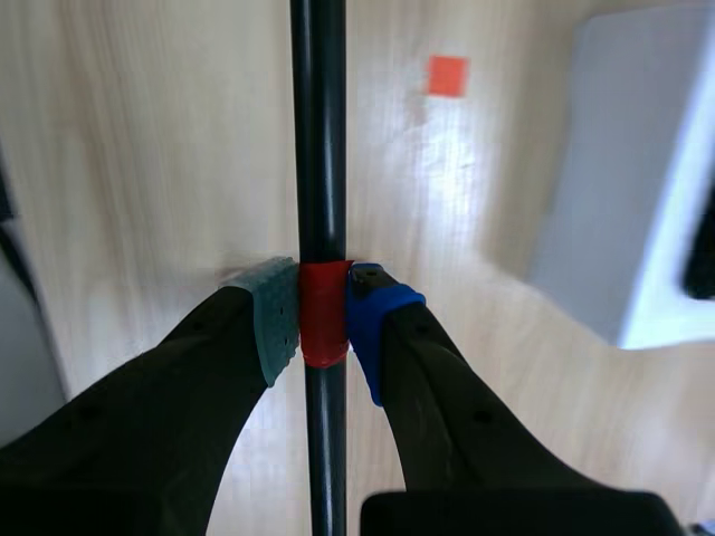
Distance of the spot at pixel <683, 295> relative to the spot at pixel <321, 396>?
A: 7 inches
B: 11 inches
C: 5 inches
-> A
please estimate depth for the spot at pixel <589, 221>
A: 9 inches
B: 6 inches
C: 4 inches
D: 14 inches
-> A
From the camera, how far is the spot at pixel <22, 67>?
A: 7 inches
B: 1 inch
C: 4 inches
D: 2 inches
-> A
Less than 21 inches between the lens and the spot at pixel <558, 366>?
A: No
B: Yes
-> B
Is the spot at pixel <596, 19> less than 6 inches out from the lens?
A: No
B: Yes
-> A
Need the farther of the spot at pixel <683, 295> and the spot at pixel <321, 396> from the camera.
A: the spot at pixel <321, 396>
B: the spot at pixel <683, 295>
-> B
